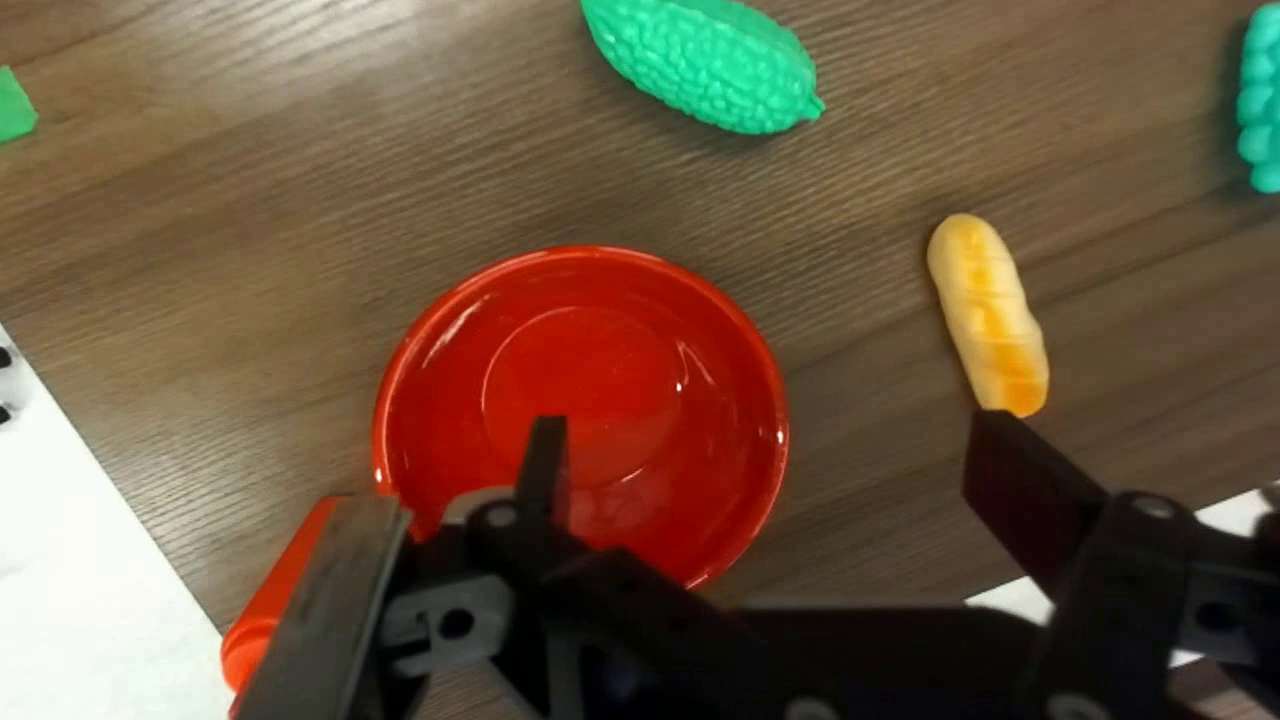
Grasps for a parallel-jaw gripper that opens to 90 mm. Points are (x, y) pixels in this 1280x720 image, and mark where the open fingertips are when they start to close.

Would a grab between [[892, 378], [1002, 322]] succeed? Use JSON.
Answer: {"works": false, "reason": "finger_hits_object"}

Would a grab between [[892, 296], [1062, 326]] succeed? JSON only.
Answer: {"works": true}

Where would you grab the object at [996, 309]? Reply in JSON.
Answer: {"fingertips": [[927, 337], [1041, 285]]}

